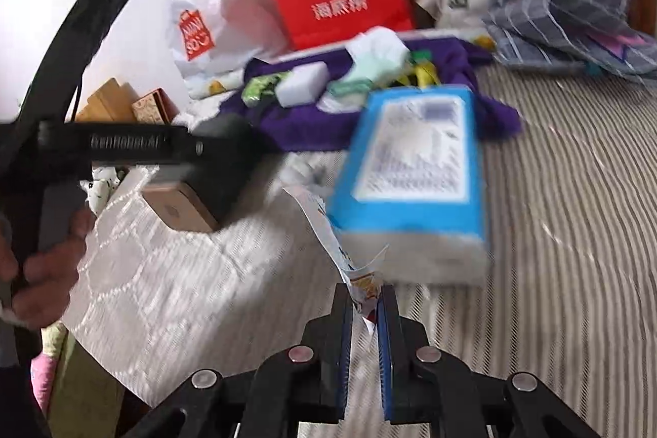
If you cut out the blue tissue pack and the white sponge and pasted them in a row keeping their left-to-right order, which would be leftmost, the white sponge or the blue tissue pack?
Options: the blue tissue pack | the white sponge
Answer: the white sponge
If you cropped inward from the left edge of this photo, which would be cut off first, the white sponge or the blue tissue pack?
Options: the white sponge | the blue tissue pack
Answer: the white sponge
